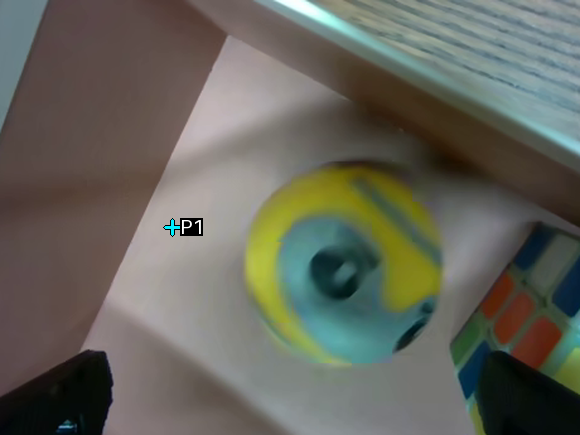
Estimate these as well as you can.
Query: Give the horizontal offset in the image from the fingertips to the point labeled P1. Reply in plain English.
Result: That's 4.9 centimeters to the left.
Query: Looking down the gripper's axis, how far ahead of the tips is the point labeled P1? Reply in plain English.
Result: Something like 8.3 centimeters.
